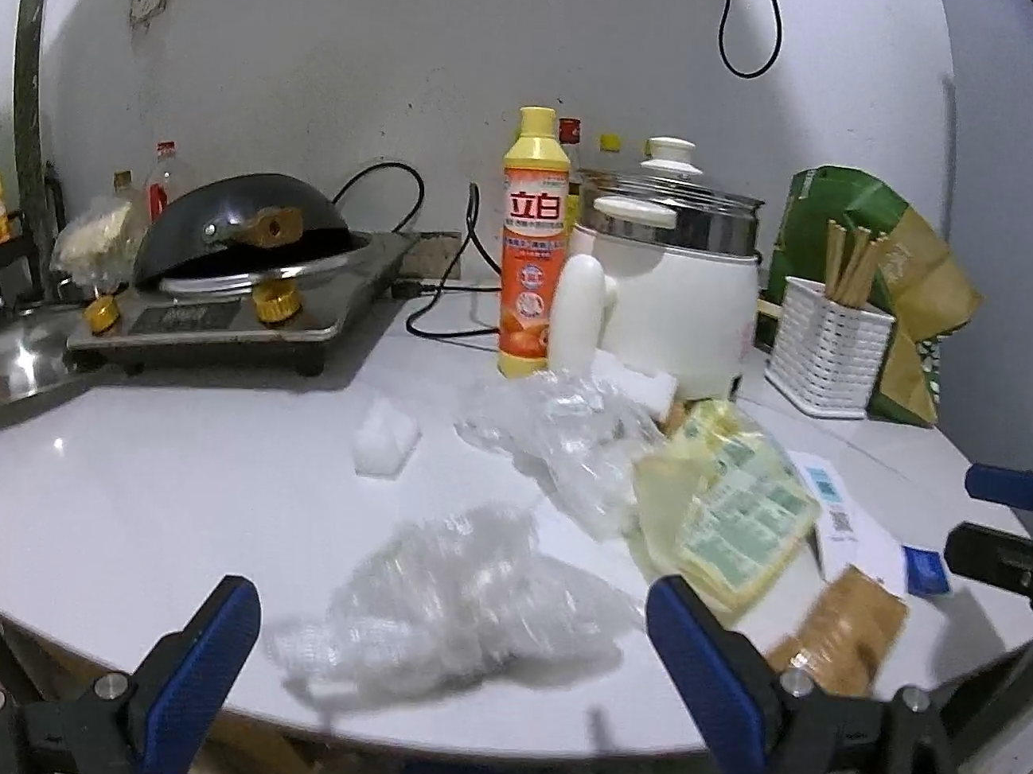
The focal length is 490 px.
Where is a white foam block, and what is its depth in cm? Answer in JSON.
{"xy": [384, 442], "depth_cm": 30.6}
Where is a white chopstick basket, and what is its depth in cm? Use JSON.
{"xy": [831, 349], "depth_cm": 34.4}
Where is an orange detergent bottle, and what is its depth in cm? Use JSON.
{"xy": [535, 242], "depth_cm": 36.0}
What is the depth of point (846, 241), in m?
0.29
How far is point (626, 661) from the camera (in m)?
0.20
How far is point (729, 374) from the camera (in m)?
0.36
